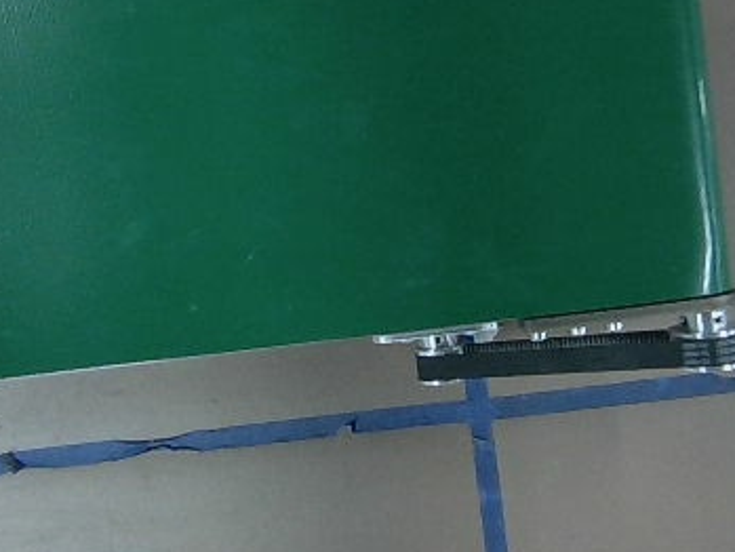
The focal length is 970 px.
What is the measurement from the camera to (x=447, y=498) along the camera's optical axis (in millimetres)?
444

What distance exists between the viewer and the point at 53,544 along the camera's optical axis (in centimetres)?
45.4

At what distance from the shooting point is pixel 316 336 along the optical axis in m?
0.36

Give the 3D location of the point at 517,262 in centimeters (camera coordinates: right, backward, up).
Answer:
(5.5, -36.2, 0.5)

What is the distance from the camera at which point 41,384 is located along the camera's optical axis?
0.45m

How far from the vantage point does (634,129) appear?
0.36 metres

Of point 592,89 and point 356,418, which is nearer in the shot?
point 592,89

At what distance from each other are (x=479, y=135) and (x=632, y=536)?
20.2 centimetres

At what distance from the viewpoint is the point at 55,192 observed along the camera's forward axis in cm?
36.7

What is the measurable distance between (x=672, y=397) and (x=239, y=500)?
0.656 feet

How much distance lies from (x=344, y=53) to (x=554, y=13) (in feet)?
0.26

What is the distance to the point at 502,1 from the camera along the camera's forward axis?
35.4 centimetres

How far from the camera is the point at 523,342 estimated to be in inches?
15.16

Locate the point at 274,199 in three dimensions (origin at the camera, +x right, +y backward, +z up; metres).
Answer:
(-0.035, -0.364, 0.029)

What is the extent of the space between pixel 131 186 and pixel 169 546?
179 mm

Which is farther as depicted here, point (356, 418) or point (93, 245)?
point (356, 418)

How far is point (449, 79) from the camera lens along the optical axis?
358 millimetres

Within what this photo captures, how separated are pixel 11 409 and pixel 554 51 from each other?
28.8 cm

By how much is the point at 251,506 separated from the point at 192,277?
5.24 inches

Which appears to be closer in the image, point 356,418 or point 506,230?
point 506,230

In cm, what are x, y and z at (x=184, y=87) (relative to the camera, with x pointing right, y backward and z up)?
(-6.9, -36.3, 7.1)
